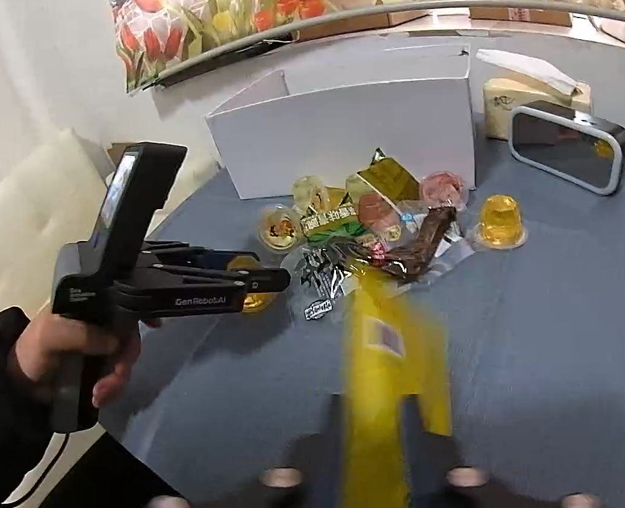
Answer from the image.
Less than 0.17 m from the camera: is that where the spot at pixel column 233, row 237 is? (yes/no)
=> no
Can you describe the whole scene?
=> A grey-blue table holds a small heap of wrapped snacks and jelly cups, with a white open box behind them and a dark-faced device with a light frame on the right near a pack of tissues. On the left, a hand holds a black gripper device labelled GenRobot.AI near a yellow jelly cup. In the foreground, a blurry yellow packet is between the dark jaws of the camera's own gripper.
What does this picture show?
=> A pile of packaged snacks and jelly cups sits on a grey-blue table in front of a white box, while a person holds a black handheld gripper at the left and a blurry yellow packet is close to the camera.
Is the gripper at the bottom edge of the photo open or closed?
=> Partly open, around a yellow packet.
